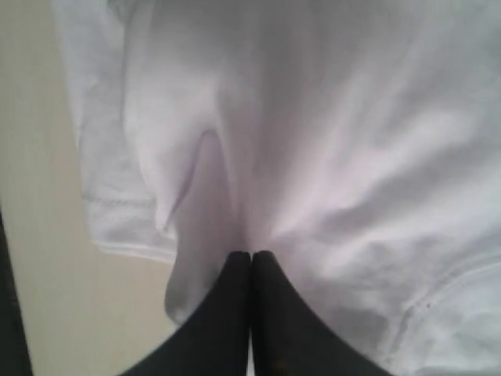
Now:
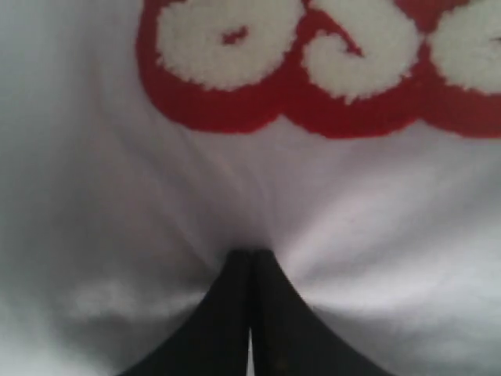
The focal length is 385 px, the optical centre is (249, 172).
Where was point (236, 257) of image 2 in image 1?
on the gripper
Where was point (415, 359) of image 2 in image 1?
out of view
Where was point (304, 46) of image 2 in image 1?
out of view
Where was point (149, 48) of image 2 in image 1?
out of view
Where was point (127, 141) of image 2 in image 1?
out of view
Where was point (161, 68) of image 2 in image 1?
out of view
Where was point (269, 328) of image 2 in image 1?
on the gripper
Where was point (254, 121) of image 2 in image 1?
out of view
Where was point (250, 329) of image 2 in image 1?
on the gripper
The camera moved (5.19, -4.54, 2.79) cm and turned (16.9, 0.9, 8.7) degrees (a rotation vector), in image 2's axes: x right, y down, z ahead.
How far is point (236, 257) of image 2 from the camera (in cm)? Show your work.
Match in image 1: it moves with the camera, so can't triangulate
Estimated depth ≈ 11.0 cm
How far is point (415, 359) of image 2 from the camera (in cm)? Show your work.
Match in image 1: out of view, so can't triangulate
Estimated depth ≈ 12.2 cm
